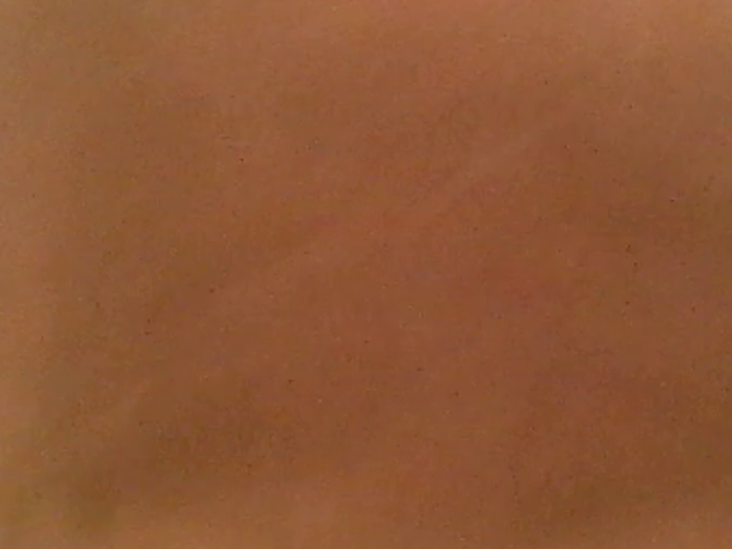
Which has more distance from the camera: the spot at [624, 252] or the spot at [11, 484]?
My answer is the spot at [11, 484].
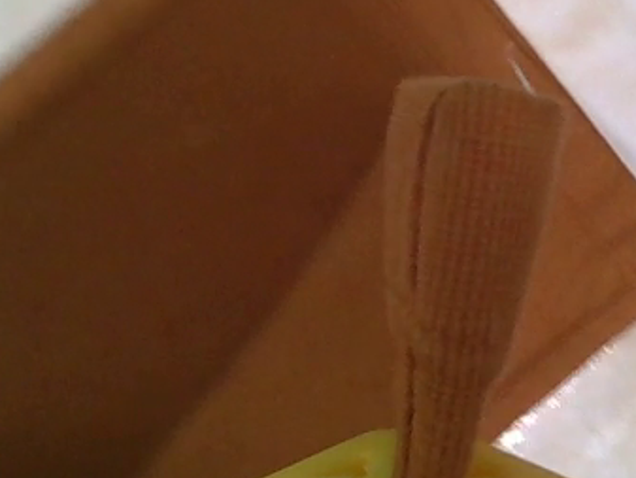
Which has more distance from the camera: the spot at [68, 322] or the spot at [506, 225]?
My answer is the spot at [68, 322].
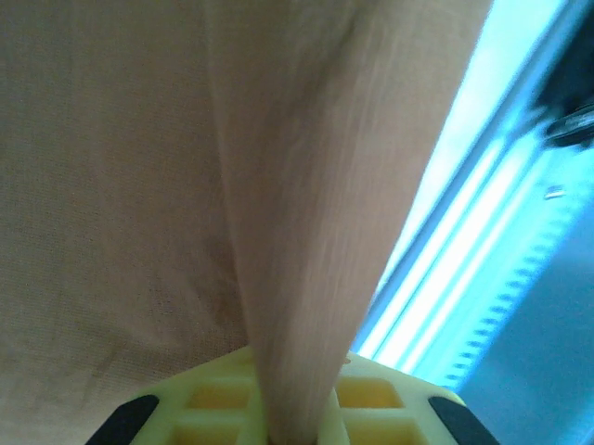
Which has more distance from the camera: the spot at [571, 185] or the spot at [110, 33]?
My answer is the spot at [571, 185].
